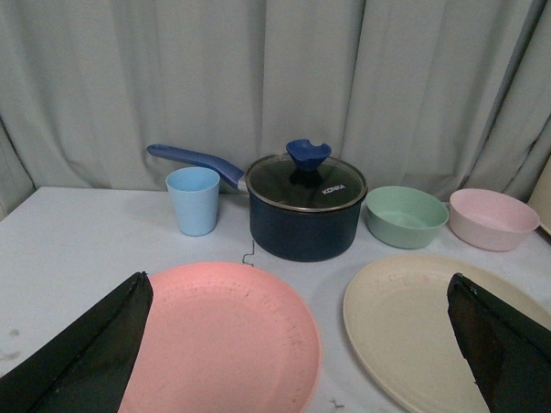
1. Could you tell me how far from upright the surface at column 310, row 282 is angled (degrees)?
90°.
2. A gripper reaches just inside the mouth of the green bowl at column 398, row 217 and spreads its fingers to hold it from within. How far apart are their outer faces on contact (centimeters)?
11cm.
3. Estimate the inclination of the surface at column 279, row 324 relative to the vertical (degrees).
60°.
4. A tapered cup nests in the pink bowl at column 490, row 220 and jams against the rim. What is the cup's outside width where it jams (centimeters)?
12cm.
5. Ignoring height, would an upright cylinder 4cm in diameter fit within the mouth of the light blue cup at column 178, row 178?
Yes.
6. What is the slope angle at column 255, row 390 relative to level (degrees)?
8°.
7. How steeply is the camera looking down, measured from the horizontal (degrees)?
33°.
